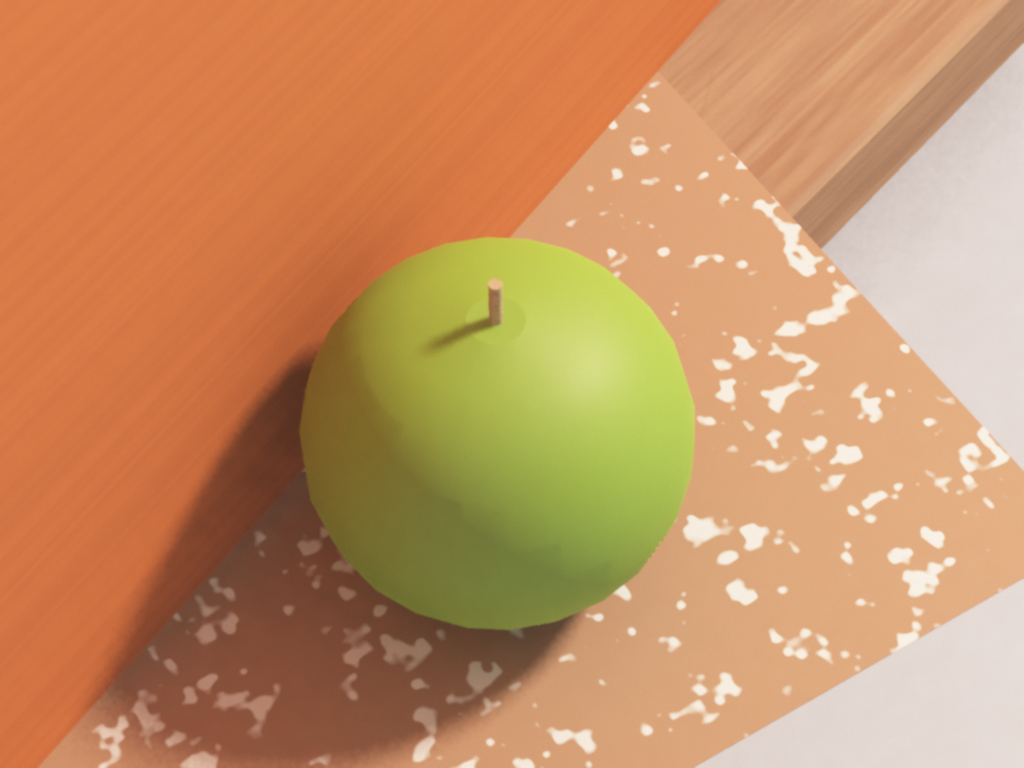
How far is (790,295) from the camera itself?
0.49 meters

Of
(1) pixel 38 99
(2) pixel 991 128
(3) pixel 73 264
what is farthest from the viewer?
(2) pixel 991 128

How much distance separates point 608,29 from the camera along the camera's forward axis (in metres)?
0.50

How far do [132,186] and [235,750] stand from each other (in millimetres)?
122

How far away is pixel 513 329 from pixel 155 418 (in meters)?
0.07

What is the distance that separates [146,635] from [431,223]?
102 millimetres

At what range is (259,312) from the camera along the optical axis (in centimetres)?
41.5

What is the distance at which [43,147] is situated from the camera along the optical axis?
1.088ft

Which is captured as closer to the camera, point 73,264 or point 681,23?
point 73,264

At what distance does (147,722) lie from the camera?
16.91 inches

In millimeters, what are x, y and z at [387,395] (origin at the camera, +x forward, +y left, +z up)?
(397, 22, -2)

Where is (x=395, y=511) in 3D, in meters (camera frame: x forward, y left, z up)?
(0.398, 0.021, -0.023)

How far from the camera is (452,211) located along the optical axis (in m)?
0.47

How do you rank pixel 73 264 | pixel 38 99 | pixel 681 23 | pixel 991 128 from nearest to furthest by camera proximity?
pixel 38 99
pixel 73 264
pixel 681 23
pixel 991 128

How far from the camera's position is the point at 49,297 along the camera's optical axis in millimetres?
352

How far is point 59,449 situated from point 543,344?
0.09 metres

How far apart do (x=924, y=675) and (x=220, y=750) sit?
40.86 inches

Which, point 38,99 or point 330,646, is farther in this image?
point 330,646

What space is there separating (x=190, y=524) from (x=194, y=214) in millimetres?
77

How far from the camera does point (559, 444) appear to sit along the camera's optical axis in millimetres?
392

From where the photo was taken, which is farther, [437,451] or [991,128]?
[991,128]

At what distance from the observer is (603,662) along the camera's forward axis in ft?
1.43

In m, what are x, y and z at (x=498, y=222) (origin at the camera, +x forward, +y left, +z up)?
(0.493, 0.003, 0.036)
